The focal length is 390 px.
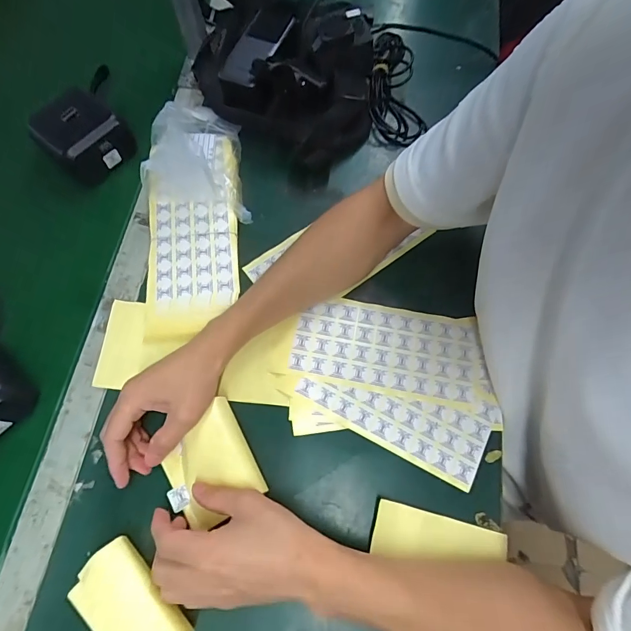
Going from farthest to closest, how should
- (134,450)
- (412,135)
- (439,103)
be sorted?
(439,103) > (412,135) > (134,450)

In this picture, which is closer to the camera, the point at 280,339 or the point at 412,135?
the point at 280,339

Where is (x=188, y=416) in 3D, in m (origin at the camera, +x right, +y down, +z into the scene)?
(-0.108, 0.086, 0.332)

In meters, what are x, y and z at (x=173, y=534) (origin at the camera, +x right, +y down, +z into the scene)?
(-0.108, 0.167, 0.297)

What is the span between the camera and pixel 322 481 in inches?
14.49

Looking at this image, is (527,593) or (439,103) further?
(439,103)

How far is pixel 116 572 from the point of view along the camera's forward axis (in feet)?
1.03

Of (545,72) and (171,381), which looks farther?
(171,381)

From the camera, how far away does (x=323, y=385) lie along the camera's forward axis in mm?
392

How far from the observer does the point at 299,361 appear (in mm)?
399

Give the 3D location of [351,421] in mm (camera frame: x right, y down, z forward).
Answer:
(35, 104, 383)

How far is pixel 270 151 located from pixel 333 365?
268 millimetres

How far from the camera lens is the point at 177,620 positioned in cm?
30.8

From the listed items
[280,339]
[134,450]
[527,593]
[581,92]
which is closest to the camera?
[581,92]

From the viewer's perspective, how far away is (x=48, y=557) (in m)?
0.35

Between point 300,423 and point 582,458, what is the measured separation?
235 millimetres

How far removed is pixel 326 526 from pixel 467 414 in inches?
6.75

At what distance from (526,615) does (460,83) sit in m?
0.61

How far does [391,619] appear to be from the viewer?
280 millimetres

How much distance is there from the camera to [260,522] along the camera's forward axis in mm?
297

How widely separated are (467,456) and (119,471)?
31.5 cm

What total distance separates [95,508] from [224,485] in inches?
5.11

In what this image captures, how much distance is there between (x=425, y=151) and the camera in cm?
32.9
